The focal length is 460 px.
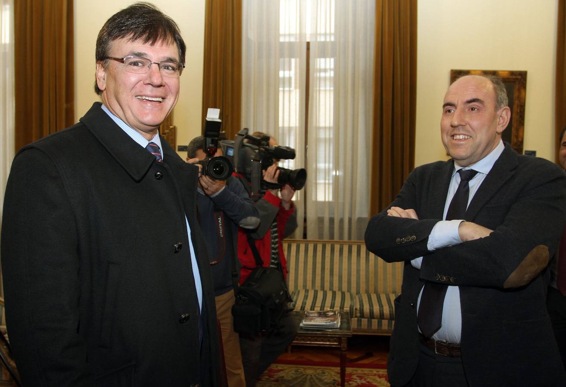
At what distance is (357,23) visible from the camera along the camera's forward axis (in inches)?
182

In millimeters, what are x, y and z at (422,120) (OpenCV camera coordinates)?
(1430, -752, 4680)

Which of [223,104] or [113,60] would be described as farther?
[223,104]

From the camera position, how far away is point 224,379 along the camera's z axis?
4.44 feet

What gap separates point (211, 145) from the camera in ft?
7.44

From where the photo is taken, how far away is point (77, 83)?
16.4 feet

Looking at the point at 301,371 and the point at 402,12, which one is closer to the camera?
the point at 301,371

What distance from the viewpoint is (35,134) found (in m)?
4.80

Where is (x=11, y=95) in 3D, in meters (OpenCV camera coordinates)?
(-2.93, -1.06, 4.92)

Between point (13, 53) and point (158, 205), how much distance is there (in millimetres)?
4855

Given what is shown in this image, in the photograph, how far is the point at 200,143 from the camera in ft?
9.24

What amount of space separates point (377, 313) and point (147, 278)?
3.05 metres

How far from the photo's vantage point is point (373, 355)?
152 inches

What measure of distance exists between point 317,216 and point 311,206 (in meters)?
0.13

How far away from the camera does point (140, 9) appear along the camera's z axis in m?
1.08

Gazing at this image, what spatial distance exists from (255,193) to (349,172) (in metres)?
2.27

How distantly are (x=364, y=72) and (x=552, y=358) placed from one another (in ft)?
12.2

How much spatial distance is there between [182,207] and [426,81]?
4083 mm

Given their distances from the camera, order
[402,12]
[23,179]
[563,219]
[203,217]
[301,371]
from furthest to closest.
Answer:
[402,12]
[301,371]
[203,217]
[563,219]
[23,179]

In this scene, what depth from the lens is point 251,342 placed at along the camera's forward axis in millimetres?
2637

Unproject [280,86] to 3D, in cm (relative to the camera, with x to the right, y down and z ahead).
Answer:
(-2, -111, 475)

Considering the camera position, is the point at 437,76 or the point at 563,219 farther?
the point at 437,76

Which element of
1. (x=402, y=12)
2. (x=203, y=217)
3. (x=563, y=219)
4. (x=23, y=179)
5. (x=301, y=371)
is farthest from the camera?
(x=402, y=12)
